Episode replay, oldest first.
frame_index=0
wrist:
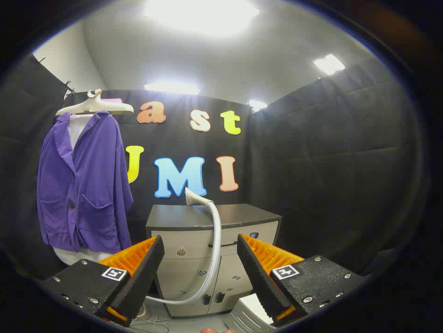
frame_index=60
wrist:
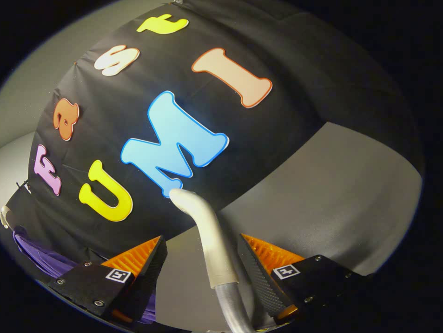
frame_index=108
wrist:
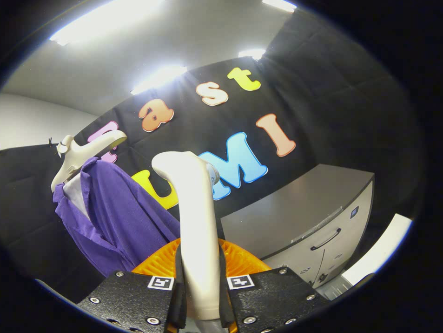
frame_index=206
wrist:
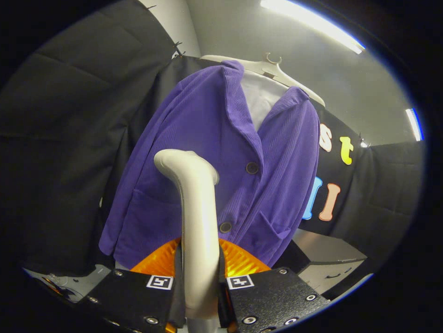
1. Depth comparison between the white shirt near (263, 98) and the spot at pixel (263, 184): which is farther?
The white shirt near (263, 98).
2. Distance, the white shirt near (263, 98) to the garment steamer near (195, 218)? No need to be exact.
Roughly 297 mm.
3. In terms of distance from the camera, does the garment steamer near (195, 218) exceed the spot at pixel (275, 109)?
No.
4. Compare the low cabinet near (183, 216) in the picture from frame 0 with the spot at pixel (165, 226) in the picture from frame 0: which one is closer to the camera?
The spot at pixel (165, 226) in the picture from frame 0.
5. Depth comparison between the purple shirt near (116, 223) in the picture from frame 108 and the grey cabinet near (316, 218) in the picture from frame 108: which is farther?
The grey cabinet.
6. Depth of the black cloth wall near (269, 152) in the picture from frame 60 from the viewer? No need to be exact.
Roughly 549 mm.
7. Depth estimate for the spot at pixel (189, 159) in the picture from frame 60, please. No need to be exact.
Roughly 521 mm.
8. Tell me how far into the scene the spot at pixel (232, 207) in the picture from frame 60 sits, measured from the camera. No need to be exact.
Roughly 308 mm.
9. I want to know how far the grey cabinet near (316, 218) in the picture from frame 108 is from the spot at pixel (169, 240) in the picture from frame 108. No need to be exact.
Roughly 386 mm.
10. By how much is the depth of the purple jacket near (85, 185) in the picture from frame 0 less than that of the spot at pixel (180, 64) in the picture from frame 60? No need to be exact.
100 mm.
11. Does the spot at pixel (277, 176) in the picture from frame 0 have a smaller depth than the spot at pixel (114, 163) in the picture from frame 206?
No.
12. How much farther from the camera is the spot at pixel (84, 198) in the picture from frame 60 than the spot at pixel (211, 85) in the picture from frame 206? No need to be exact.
264 mm.
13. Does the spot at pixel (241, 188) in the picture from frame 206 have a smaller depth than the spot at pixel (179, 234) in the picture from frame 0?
Yes.
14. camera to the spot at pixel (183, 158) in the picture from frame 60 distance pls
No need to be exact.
Roughly 517 mm.
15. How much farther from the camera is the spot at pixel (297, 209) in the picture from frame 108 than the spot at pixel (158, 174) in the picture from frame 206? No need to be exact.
195 mm.
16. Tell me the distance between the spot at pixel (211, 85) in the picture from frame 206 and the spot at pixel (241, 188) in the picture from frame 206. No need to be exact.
Roughly 222 mm.
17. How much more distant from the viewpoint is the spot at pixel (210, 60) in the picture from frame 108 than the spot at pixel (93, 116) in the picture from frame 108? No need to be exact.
Roughly 441 mm.
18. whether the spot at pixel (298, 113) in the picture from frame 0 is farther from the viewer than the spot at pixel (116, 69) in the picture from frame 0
No.
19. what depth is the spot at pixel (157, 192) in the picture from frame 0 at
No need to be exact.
Roughly 893 mm.
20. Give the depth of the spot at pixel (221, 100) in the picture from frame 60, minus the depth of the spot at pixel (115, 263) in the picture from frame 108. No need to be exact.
219 mm.
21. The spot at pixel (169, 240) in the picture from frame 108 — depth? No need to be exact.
Roughly 305 mm.
